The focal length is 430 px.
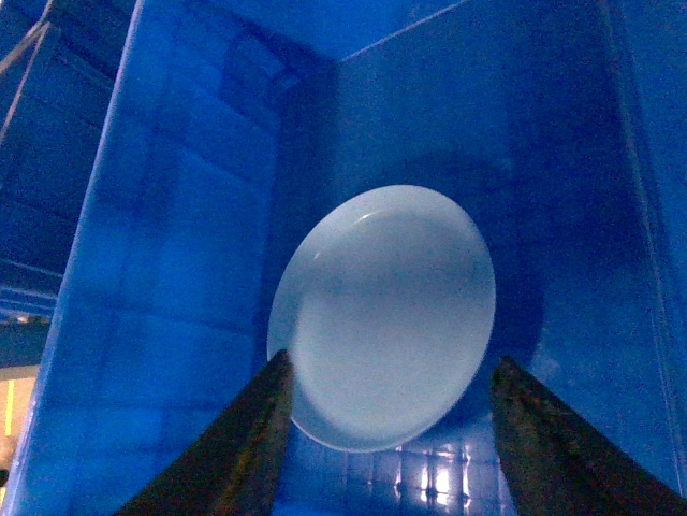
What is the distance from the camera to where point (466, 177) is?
32.2 cm

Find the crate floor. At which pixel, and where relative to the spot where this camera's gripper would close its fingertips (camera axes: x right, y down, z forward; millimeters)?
[386,129], offset (22, -144, 277)

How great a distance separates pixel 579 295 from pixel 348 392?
6.57 inches

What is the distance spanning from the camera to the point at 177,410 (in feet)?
1.008

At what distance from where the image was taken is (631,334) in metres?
0.233

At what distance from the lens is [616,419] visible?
228 mm

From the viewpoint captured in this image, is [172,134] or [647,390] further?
[172,134]

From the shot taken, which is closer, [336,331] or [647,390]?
[647,390]

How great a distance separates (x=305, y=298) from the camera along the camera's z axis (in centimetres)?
35.8

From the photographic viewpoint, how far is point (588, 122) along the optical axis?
0.918ft

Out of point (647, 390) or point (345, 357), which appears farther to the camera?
point (345, 357)

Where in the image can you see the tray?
(381,316)

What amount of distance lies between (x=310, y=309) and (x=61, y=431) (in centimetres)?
18.2

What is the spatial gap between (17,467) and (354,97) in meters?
0.370

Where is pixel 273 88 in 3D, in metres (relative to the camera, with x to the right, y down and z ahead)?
(-0.082, -0.187, 0.449)

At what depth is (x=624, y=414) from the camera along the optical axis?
0.744ft

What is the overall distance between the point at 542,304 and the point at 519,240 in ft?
0.153

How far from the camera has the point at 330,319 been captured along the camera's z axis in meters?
0.344

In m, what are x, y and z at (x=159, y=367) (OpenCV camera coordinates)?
(-0.133, 0.069, 0.298)
